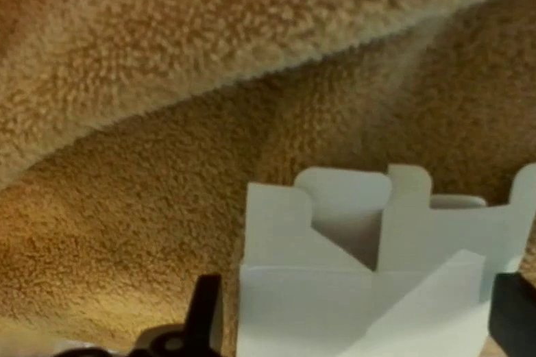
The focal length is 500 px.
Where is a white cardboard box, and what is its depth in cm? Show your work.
Location: (303, 316)
Endpoints: (239, 287), (493, 284)
Apparent size = sqrt((493 - 239)**2 + (287 - 284)**2) = 254 px
Actual size ~ 7.9 cm
Distance = focal length * actual size / apparent size = 500 * 7.9 / 254 = 15.6 cm
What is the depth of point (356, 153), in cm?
15.4
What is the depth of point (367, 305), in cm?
15.6
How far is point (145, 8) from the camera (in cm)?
11.6
